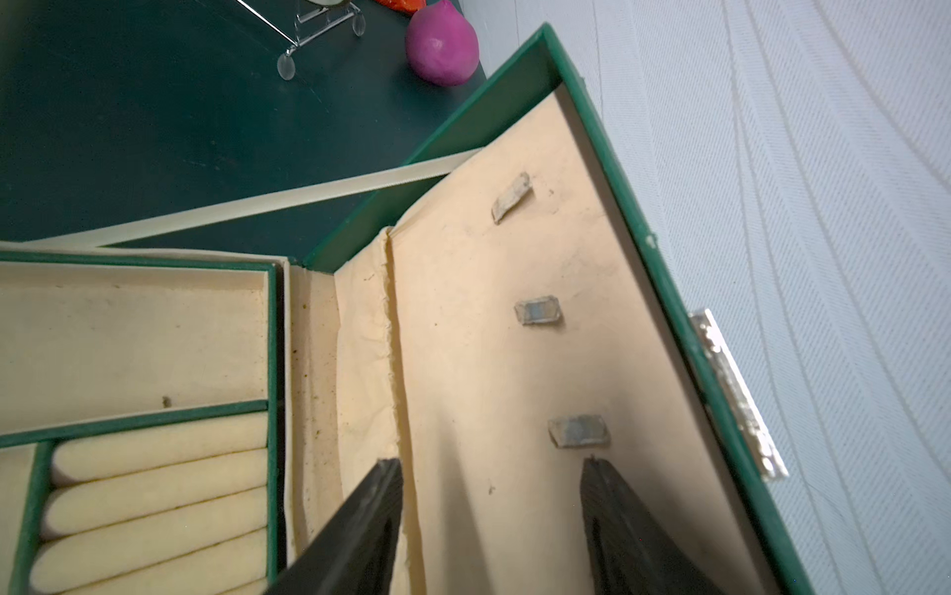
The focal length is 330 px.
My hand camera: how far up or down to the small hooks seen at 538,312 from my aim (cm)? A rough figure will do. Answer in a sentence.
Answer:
The gripper's vertical error to the small hooks seen at 538,312, expressed in its own frame, is 3 cm up.
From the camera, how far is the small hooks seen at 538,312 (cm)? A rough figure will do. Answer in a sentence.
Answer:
In camera coordinates, the small hooks seen at 538,312 have a depth of 12 cm.
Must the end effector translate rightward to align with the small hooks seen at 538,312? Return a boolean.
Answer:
True
